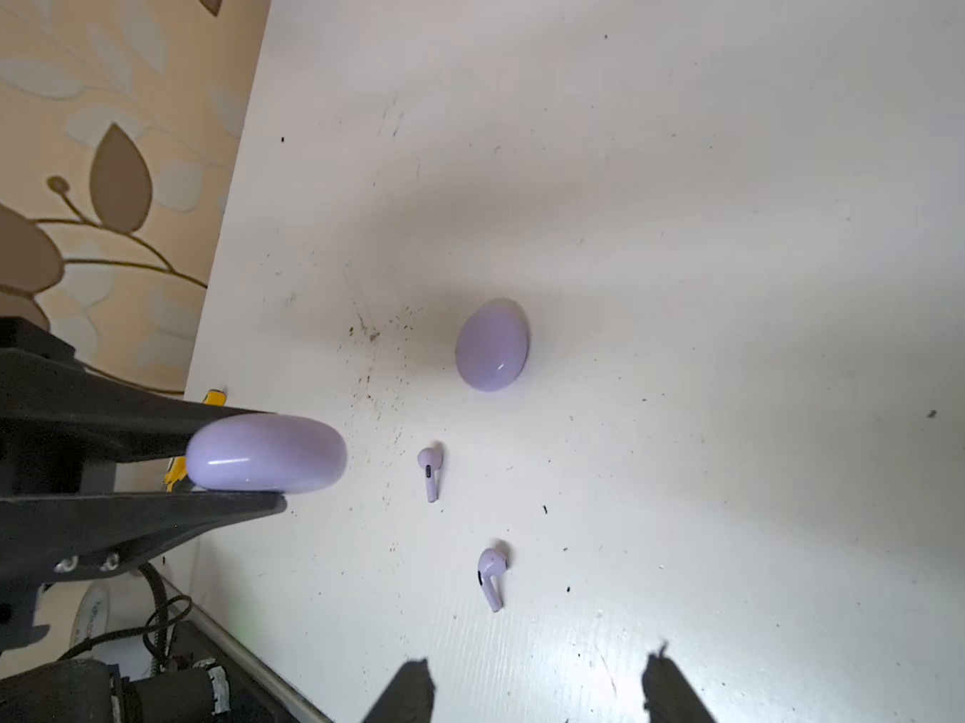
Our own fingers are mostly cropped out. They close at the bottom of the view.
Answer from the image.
Whether the tiny pale-lavender plastic earbud at x=493, y=564 is to the gripper's right.
no

Along the gripper's forward direction, how far do the fingertips have left to the tiny pale-lavender plastic earbud at x=493, y=564, in centimeters? Number only.
14.5

